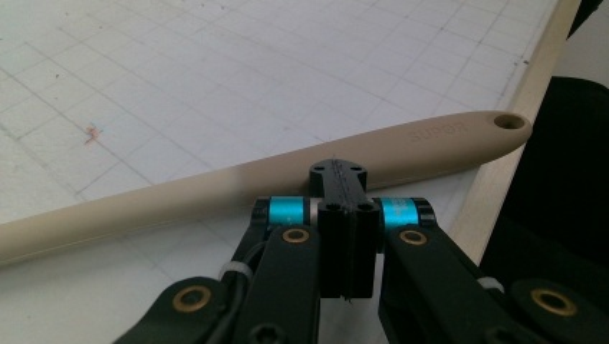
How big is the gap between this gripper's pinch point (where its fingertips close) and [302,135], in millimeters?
37

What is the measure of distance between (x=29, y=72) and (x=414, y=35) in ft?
0.709

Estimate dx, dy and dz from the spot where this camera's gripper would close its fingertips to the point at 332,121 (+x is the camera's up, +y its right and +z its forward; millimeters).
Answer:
(31, 3, 32)

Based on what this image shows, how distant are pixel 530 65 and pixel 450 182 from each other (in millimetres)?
103

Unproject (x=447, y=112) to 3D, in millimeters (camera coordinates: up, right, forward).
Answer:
(29, 68, 149)

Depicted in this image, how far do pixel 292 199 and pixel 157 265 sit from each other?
5.8cm

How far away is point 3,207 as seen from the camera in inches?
4.65

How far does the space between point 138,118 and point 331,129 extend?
0.090 m

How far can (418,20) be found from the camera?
19.6 cm

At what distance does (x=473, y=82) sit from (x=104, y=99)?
0.616 ft

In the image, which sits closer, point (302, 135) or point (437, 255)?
point (437, 255)

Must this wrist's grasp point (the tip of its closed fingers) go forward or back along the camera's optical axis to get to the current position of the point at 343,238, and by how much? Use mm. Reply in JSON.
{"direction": "back", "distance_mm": 40}

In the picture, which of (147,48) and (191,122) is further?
(147,48)

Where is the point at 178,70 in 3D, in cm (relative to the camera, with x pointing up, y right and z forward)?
(5.4, -6.7, 16.6)

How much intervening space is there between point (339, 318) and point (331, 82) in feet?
0.370

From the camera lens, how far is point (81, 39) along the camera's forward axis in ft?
0.600

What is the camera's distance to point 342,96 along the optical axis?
15.5 cm

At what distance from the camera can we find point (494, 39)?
18.5cm

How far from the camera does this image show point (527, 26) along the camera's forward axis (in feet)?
0.635

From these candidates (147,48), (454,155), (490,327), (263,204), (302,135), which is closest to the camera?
(490,327)

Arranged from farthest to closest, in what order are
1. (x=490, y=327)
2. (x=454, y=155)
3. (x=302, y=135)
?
(x=302, y=135) → (x=454, y=155) → (x=490, y=327)

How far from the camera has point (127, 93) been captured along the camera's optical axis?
15.6cm

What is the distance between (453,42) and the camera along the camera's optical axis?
0.183 metres

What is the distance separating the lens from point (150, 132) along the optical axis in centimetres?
14.1

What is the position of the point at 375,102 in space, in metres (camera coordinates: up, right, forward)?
(0.034, 0.035, 0.153)

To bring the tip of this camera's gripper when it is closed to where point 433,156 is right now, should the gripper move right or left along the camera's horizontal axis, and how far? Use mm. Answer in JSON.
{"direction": "right", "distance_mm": 33}

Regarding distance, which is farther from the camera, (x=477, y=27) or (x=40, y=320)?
(x=477, y=27)
